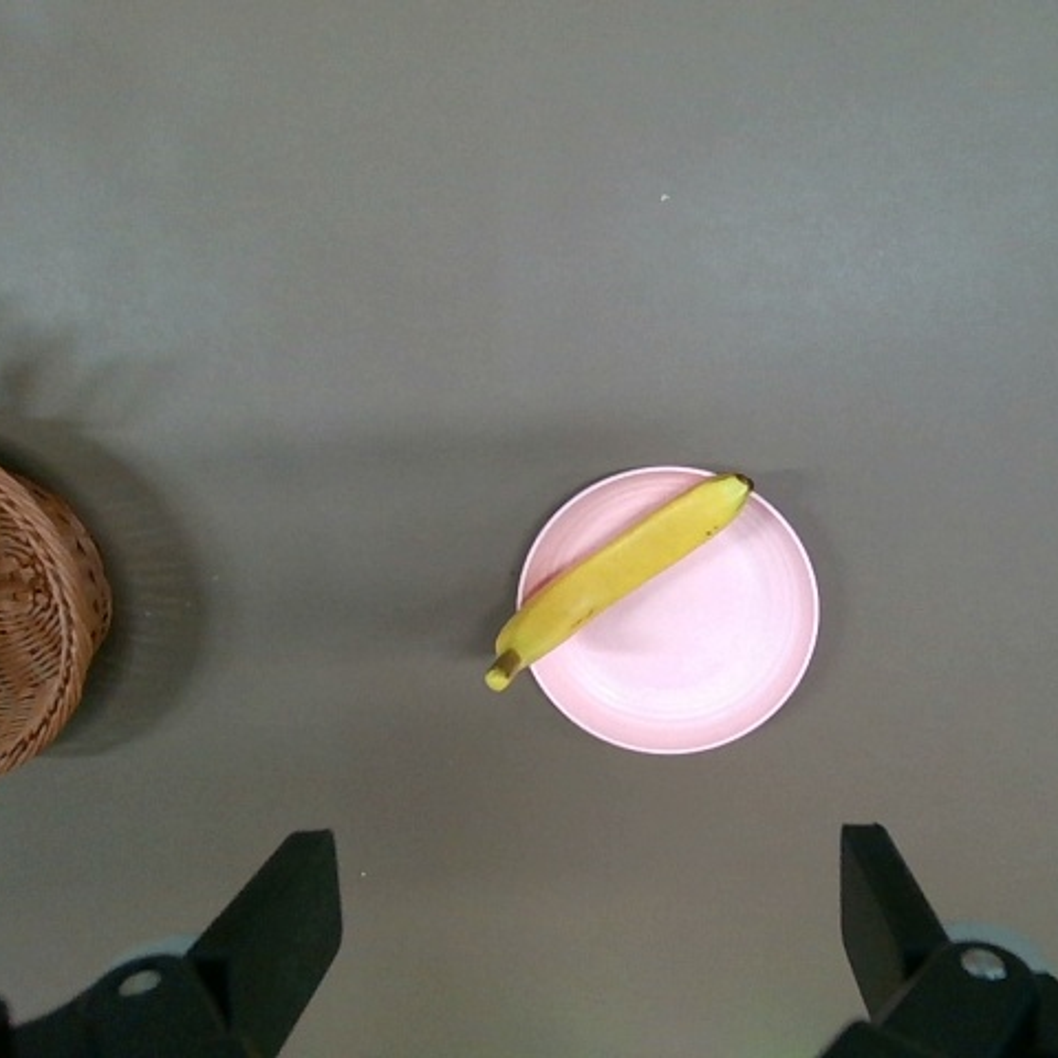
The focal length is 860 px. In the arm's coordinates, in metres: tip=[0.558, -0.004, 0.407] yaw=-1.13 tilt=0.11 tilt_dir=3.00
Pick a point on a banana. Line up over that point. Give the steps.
Banana: pixel (677, 527)
Where the gripper would land: (660, 505)
Offset right in the picture ~ 0.011 m
Offset up in the picture ~ -0.013 m
Picture right, in the arm's axes = (cos(yaw), sin(yaw)) = (cos(-1.13), sin(-1.13)) = (0.427, -0.904)
Picture up, in the arm's axes = (-sin(yaw), cos(yaw)) = (0.904, 0.427)
Move = offset right * picture right + offset up * picture up = 0.011 * (0.427, -0.904) + (-0.013) * (0.904, 0.427) = (-0.007, -0.015) m
Goal = tip + move = (0.558, -0.004) + (-0.007, -0.015) = (0.551, -0.019) m
Distance to move = sqrt((-0.007)**2 + (-0.015)**2) = 0.017 m
Lined up before moving (within 0.02 m)? 0.017 < 0.02, so yes
